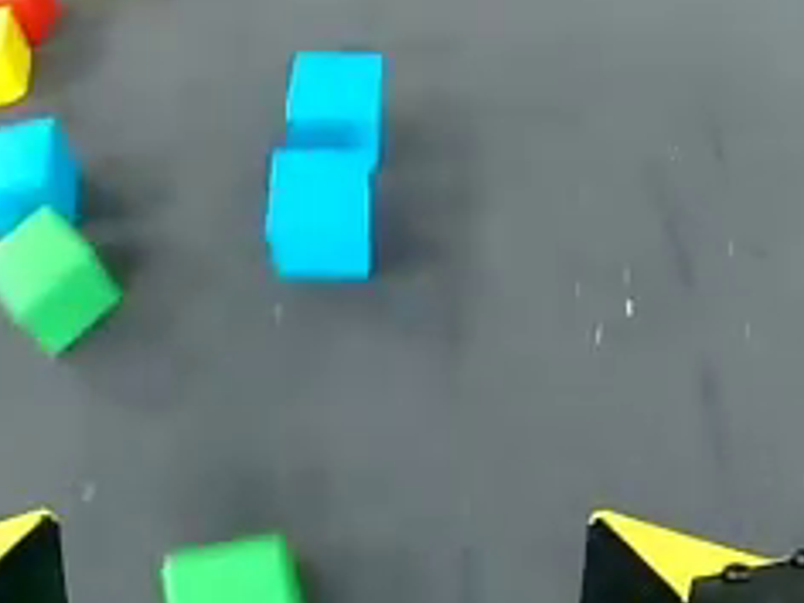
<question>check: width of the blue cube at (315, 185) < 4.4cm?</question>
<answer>yes</answer>
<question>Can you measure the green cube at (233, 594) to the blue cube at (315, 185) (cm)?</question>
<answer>12.0cm</answer>
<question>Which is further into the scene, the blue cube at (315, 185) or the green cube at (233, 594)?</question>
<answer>the blue cube</answer>
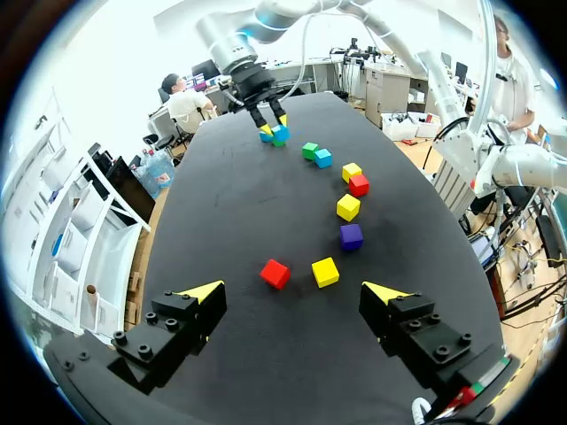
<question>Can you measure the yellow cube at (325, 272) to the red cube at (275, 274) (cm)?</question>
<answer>7.1cm</answer>
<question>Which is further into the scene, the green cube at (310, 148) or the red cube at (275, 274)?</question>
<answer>the green cube</answer>
